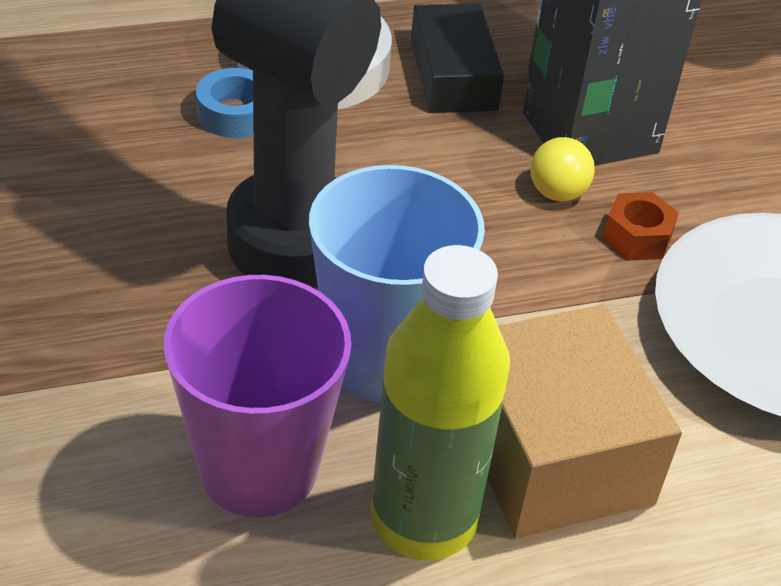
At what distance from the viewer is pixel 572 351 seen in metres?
0.65

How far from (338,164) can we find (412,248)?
151mm

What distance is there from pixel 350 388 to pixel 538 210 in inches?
7.63

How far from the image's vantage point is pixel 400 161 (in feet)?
2.74

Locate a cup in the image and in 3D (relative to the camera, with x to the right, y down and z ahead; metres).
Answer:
(384, 244), at (-0.003, -0.026, 0.699)

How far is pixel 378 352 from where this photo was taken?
25.85 inches

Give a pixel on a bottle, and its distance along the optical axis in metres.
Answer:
[440,409], 0.546 metres

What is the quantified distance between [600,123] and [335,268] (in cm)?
27.2

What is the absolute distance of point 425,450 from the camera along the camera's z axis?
0.57m

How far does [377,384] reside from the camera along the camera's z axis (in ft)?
2.23

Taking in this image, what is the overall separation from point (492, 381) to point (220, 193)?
1.021 ft

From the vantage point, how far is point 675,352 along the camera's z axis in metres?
0.73

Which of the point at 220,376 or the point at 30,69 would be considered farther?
the point at 30,69

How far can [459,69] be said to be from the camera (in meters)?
0.86

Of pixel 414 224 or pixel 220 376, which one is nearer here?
pixel 220 376

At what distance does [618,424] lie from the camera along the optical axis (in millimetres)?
618

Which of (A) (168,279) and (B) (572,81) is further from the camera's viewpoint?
(B) (572,81)

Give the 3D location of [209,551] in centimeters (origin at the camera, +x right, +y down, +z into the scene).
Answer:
(-8.7, 12.4, 62.4)

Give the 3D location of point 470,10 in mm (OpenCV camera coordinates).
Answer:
(56, -198, 908)
